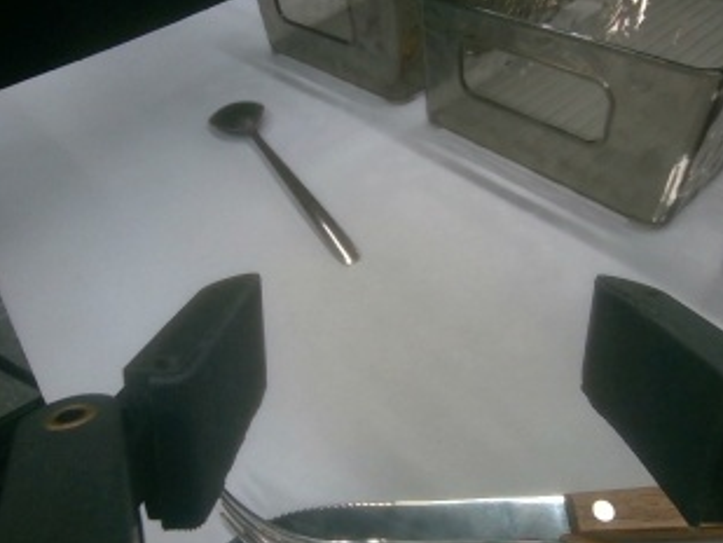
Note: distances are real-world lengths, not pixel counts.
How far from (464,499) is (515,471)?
0.064 ft

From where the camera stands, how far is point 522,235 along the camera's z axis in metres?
0.236

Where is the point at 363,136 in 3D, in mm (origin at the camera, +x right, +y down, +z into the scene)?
(2, -82, 309)

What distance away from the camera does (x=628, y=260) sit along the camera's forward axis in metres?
0.216

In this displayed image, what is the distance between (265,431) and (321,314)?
0.182ft

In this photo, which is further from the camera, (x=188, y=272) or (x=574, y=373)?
(x=188, y=272)

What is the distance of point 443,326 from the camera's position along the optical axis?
0.209 m

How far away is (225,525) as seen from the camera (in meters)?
0.168

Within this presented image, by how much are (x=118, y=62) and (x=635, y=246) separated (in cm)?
42.2

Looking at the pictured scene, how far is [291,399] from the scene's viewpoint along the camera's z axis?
0.196m

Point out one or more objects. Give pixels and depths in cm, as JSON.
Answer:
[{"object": "fork", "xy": [246, 530], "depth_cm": 16.5}, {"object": "metal spoon", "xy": [291, 181], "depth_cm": 28.6}, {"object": "wood-handled knife", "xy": [445, 520], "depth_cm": 15.7}]

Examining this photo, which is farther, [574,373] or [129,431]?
[574,373]

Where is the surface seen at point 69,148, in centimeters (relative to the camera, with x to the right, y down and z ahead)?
(-19.7, -8.3, 34.7)

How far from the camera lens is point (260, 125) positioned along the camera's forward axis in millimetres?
335

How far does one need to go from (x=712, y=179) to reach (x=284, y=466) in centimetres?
23.3

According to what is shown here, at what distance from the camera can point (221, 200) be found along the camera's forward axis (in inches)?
11.32

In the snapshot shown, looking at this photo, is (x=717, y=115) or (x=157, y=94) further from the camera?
(x=157, y=94)

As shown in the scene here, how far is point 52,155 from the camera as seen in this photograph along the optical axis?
1.129 feet
